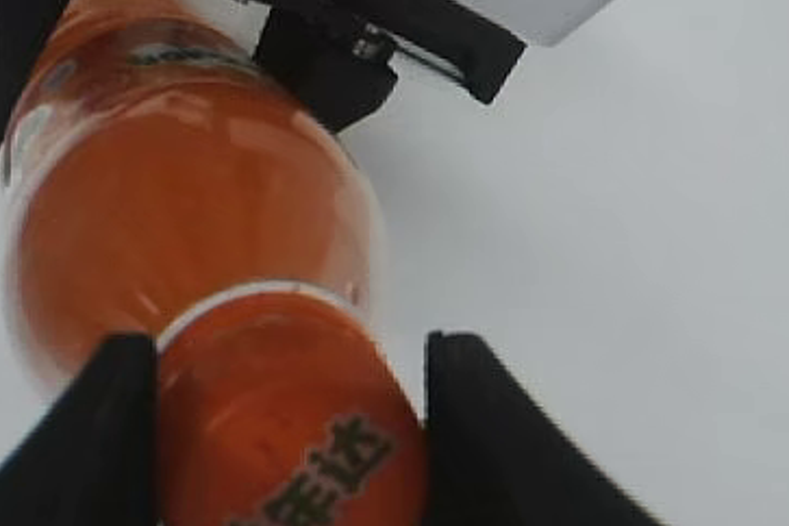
<question>Give the distance from the end effector fingertips to the orange cap at (x=290, y=479). Give it in millimeters.</question>
<answer>I estimate 12 mm.</answer>
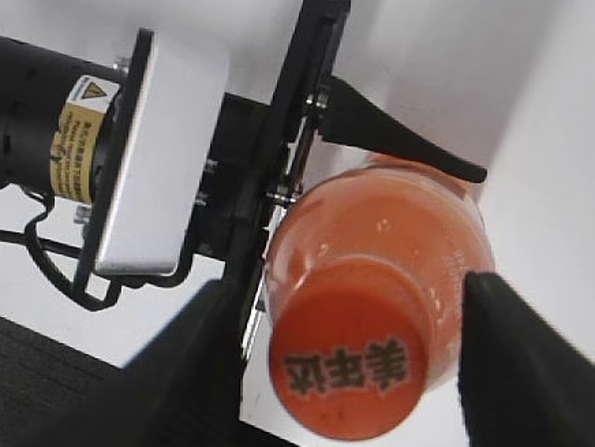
<question>Give the distance from the end effector fingertips to the cap at (x=348, y=365). Give it in millimeters.</question>
<answer>I estimate 7 mm.</answer>
